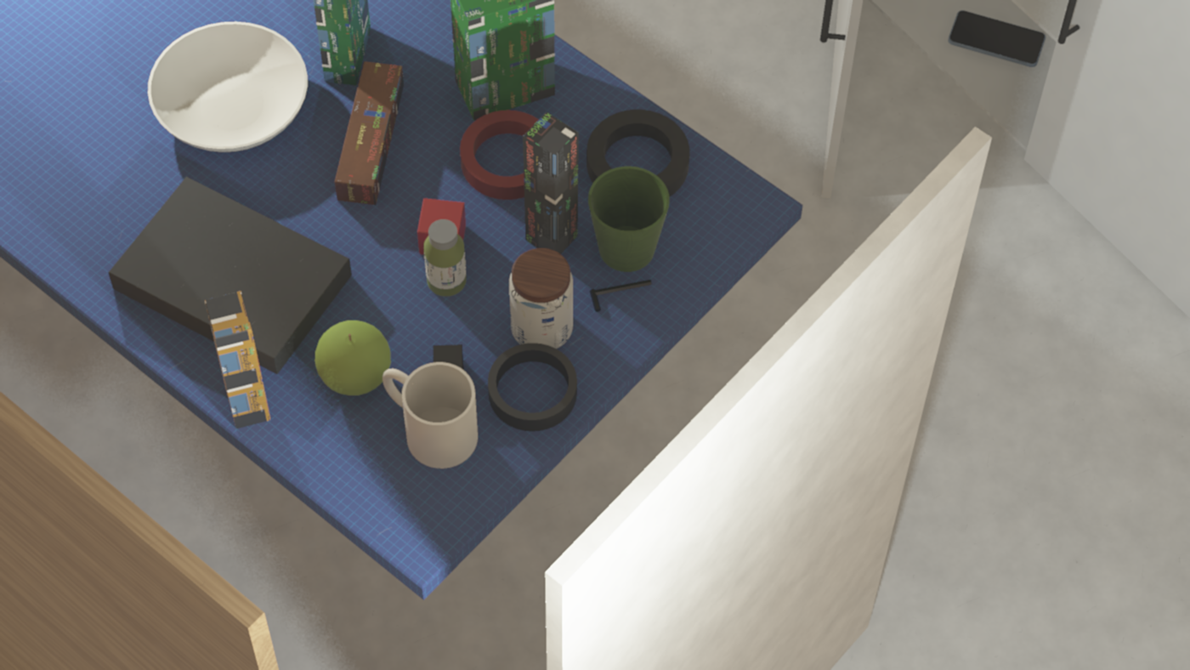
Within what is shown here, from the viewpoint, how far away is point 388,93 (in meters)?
2.708

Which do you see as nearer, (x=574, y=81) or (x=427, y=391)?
(x=427, y=391)

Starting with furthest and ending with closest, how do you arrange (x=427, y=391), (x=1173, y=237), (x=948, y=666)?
(x=1173, y=237), (x=948, y=666), (x=427, y=391)

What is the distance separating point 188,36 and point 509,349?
0.546 m

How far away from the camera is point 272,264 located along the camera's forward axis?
259.0cm

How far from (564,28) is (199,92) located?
1.227m

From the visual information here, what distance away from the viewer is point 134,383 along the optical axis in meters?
3.535

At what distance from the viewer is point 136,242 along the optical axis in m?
2.603

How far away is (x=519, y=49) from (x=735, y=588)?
0.633 metres

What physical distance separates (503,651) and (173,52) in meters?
1.014

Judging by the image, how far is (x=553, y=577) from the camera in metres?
2.119

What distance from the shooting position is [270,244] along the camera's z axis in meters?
2.604

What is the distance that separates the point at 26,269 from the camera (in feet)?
8.627

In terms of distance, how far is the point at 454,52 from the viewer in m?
2.713

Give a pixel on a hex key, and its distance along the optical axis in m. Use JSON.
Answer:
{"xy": [614, 289], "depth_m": 2.613}

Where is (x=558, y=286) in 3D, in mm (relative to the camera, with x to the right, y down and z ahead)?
(-38, -49, 2488)

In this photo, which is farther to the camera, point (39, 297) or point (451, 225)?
point (39, 297)

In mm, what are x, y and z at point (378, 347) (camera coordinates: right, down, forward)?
(-223, 13, 2505)
